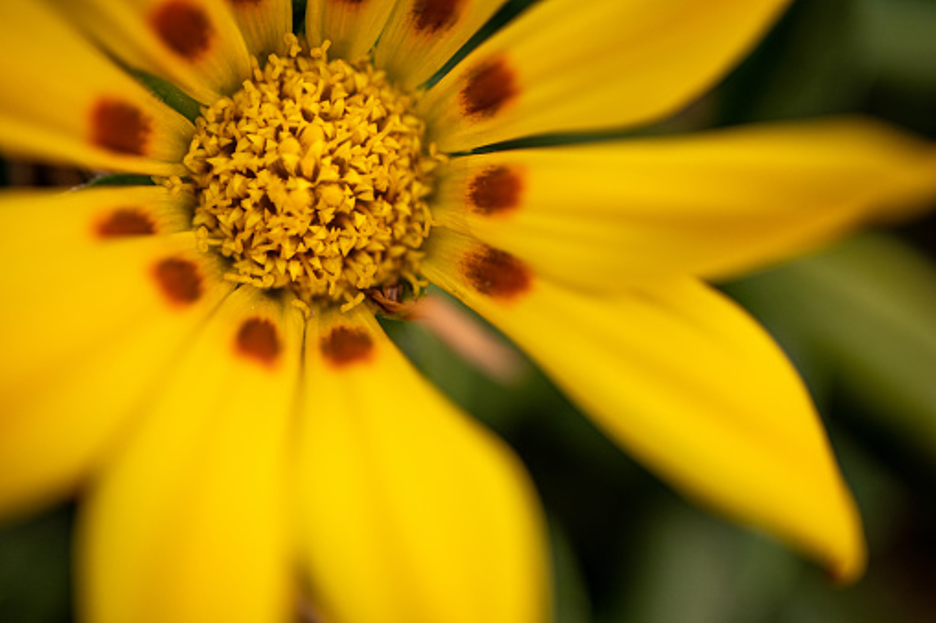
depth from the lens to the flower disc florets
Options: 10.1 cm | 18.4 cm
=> 10.1 cm
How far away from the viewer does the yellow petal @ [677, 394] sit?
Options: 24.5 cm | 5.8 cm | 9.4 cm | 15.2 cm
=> 9.4 cm
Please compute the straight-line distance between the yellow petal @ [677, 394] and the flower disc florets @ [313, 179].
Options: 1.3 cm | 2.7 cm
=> 2.7 cm
